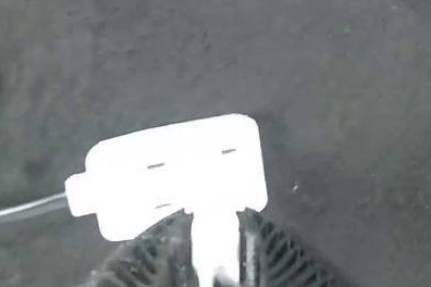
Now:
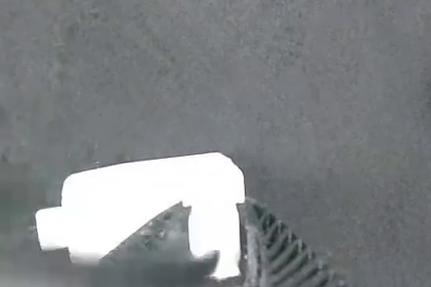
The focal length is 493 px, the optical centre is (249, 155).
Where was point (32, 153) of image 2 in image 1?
[70, 120]
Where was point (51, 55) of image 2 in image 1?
[84, 27]
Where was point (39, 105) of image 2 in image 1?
[75, 75]
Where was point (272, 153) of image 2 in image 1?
[296, 117]
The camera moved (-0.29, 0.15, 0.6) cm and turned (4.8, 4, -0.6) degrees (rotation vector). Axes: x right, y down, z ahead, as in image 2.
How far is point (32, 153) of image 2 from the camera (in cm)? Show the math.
Match in image 1: (70, 120)
Lens distortion: small
Corrected for the turn = (70, 120) rotated by (-4.8, -4, 0.6) degrees = (31, 159)
Shift in y = 159 - 153 = 6 px, too small to triangulate
Depth ≈ 13.4 cm
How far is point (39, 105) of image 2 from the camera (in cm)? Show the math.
Match in image 1: (75, 75)
Lens distortion: small
Corrected for the turn = (75, 75) rotated by (-4.8, -4, 0.6) degrees = (38, 113)
Shift in y = 113 - 105 = 8 px, too small to triangulate
Depth ≈ 13.3 cm
